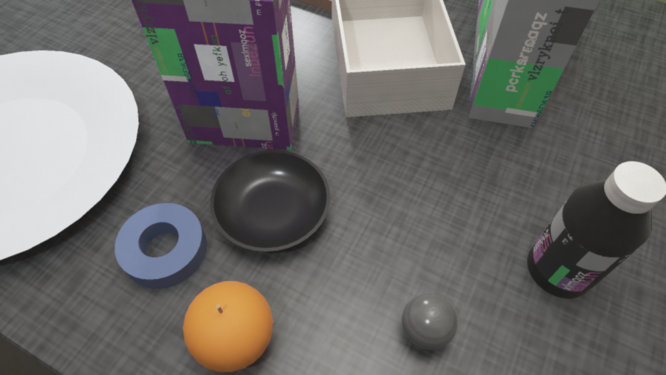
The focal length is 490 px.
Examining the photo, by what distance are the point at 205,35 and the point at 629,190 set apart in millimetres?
302

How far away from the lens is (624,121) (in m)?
0.49

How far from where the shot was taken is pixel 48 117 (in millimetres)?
485

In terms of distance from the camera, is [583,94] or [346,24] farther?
[346,24]

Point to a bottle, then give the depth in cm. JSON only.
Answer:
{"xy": [596, 230], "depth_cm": 31.2}

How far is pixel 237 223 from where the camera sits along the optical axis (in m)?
0.41

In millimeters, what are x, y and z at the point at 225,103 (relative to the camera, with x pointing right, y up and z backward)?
(-93, 72, -420)

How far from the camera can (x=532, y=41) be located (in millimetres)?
401

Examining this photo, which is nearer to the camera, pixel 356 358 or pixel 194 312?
pixel 194 312

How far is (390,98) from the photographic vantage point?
0.47 meters

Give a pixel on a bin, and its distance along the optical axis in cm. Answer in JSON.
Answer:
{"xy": [395, 45], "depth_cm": 54.4}

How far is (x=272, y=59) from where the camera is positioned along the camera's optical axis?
373mm

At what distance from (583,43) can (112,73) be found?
1.683ft

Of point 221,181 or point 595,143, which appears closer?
point 221,181

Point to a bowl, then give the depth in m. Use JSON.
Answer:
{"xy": [270, 200], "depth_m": 0.430}

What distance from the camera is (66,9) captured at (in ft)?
1.92

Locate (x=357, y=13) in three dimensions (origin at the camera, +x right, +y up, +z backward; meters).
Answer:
(0.029, 0.200, -0.562)

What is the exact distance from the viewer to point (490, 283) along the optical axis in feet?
1.28

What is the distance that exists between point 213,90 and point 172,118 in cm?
10.3

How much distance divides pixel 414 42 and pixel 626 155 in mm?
244
